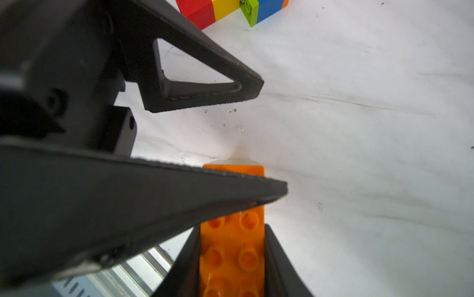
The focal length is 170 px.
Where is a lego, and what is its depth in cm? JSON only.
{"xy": [232, 235], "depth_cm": 7.7}
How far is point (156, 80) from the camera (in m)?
0.089
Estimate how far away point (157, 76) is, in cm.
8.7
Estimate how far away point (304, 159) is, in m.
0.215
